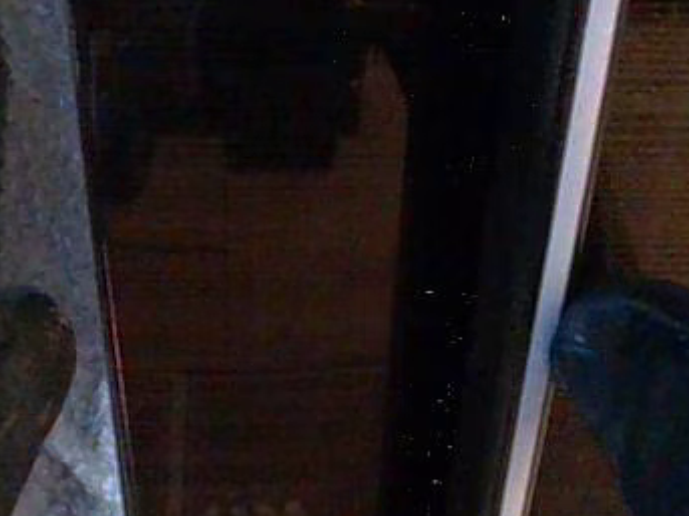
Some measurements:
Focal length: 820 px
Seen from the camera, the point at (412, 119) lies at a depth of 4.3 in.
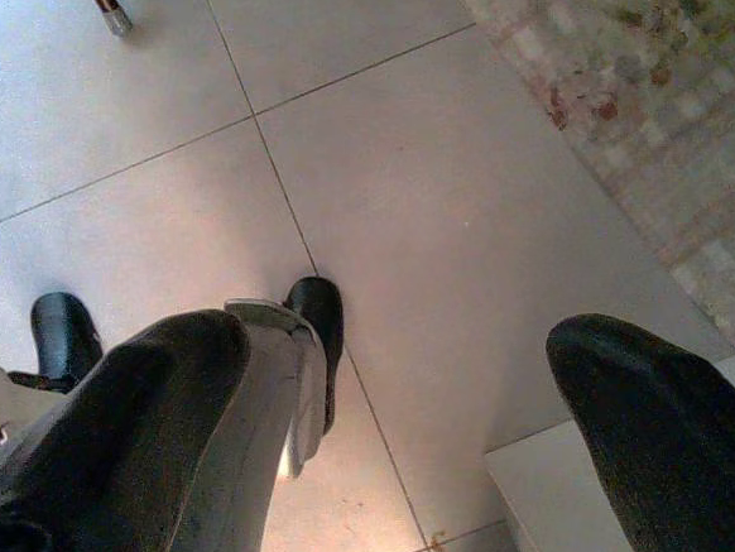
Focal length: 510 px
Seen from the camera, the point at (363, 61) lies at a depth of 24.3 in.
